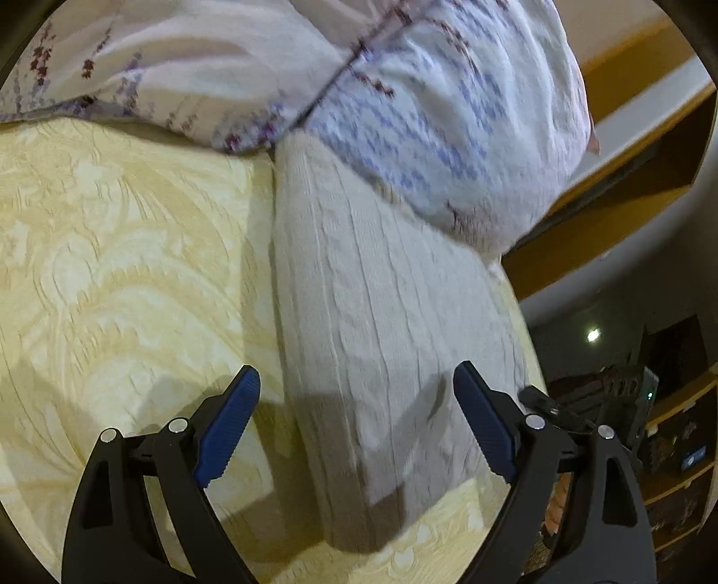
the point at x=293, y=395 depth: 12.2cm.
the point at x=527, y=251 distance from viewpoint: 145.5cm.
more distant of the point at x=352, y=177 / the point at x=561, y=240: The point at x=561, y=240.
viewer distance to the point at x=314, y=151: 18.8cm.
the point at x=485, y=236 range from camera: 33.4cm.
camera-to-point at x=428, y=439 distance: 12.4cm.
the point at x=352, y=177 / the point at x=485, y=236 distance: 22.2cm.
